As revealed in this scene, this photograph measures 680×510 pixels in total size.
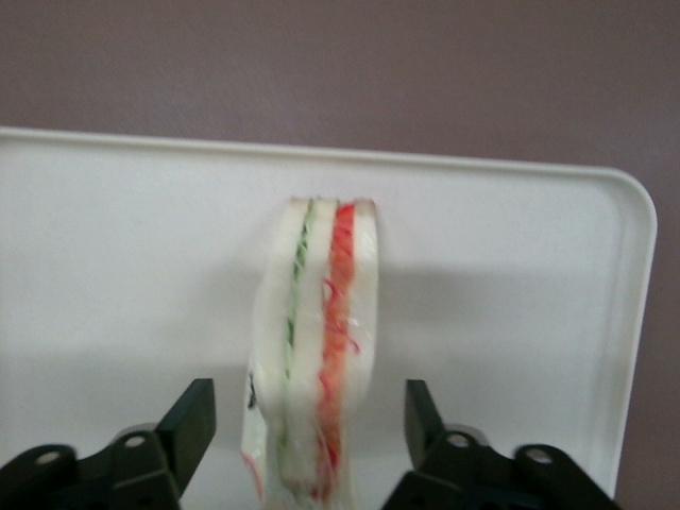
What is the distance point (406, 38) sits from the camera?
0.22 m

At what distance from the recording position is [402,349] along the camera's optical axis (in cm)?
23.7

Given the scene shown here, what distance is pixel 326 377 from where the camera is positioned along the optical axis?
0.471ft

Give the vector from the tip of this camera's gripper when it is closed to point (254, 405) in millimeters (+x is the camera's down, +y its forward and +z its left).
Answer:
(12, 20, 27)

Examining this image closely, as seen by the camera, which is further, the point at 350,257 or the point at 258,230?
the point at 258,230

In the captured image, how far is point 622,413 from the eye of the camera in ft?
0.82

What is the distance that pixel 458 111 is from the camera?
0.22 m

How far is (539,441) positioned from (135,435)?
0.768 feet

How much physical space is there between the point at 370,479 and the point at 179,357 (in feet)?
0.44

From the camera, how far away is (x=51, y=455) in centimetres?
10.2

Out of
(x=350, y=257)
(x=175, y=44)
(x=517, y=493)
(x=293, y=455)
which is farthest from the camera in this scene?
(x=175, y=44)

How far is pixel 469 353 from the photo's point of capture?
9.46 inches

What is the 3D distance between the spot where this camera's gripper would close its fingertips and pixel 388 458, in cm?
11.4

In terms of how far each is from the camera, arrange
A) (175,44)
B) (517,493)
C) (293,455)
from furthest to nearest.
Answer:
(175,44), (293,455), (517,493)

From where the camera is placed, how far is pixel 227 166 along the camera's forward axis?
219 mm

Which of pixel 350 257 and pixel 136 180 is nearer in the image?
pixel 350 257

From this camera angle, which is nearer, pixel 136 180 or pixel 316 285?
pixel 316 285

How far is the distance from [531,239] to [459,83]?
96 mm

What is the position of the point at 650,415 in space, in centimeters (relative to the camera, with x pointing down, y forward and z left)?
(9.6, 25.4, -19.1)

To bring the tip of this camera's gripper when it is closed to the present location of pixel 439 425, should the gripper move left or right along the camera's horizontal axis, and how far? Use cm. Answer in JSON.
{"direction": "right", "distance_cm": 4.0}

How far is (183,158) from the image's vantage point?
21.7 centimetres

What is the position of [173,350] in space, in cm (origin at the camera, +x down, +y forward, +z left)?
(5.0, 23.0, 9.5)

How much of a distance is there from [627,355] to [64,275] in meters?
0.33

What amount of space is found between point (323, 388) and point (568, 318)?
0.17 metres

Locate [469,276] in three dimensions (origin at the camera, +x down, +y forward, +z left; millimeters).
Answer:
(9, 234, -72)

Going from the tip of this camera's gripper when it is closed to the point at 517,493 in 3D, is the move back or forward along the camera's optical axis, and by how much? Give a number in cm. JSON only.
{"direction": "back", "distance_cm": 6.5}

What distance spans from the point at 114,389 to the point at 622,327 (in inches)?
11.72
